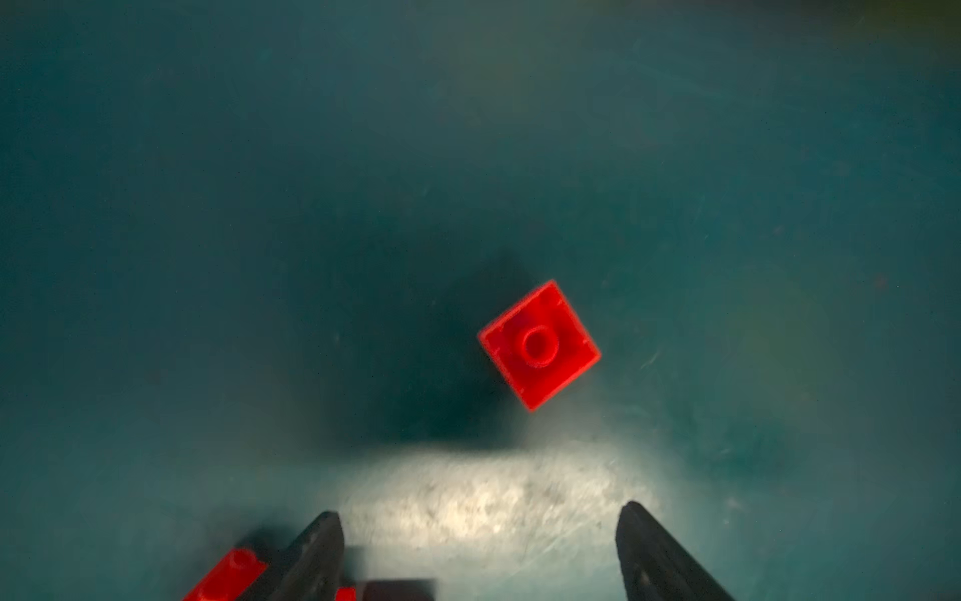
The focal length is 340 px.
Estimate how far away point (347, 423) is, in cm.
14.1
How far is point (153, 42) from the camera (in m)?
0.132
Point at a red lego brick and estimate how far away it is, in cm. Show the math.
Location: (542, 349)
Endpoints: (512, 307), (569, 382)
Apparent size = sqrt((569 - 512)^2 + (382 - 307)^2) = 94 px
Actual size ≈ 3.4 cm
Depth = focal length * actual size / apparent size = 340 * 3.4 / 94 = 12.3 cm
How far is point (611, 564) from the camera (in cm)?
15.1
